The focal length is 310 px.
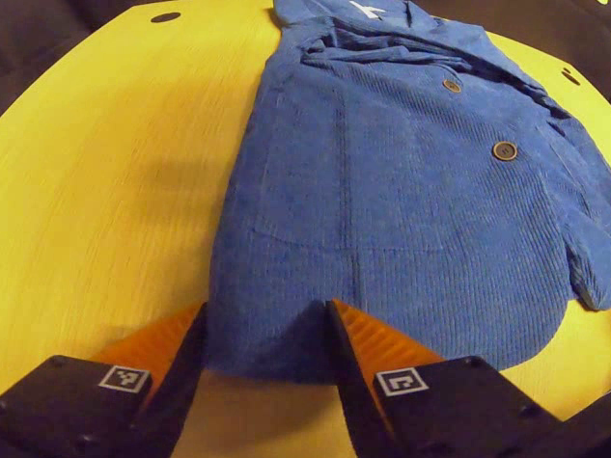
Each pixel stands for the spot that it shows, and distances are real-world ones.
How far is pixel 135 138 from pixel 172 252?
0.119 m

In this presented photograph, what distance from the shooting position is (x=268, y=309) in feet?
0.457

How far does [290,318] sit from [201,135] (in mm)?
160

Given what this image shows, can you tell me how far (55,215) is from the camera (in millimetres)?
166

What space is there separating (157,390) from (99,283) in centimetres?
11.3

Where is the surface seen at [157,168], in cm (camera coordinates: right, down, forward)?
(-10.2, -4.7, 19.1)

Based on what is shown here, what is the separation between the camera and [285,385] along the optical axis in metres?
0.130

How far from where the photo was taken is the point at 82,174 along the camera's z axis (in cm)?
18.5

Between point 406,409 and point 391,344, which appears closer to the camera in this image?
point 406,409

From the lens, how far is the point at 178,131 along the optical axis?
21.0 centimetres

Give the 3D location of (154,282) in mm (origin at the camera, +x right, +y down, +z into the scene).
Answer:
(-81, 35, 153)

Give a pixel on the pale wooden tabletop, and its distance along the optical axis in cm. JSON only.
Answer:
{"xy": [87, 193], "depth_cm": 17.7}

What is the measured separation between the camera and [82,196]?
176mm

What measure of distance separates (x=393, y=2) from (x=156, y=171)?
46.1 centimetres

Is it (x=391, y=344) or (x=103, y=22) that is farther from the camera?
(x=103, y=22)

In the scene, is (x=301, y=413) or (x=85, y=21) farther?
(x=85, y=21)

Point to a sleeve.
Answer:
[594,232]

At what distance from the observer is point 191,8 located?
370 mm

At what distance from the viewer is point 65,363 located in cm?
6.3
